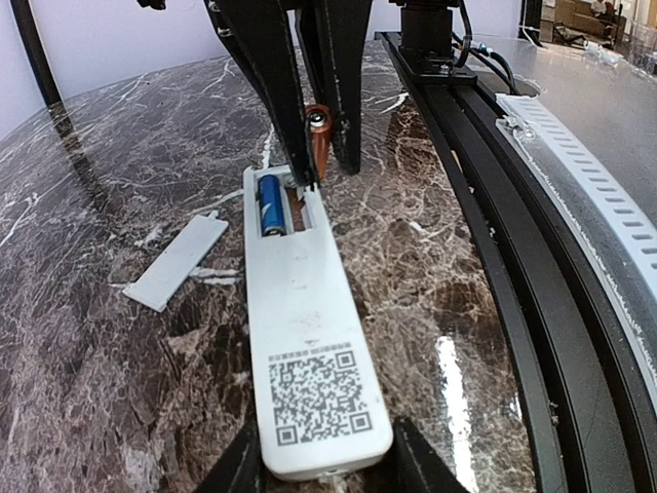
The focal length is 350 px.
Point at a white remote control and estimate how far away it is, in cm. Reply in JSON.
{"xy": [320, 408], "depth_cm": 8.8}
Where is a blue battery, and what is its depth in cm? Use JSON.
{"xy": [272, 220], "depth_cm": 14.7}
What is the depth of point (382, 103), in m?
0.283
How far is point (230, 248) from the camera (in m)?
0.169
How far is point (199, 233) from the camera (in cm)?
17.7
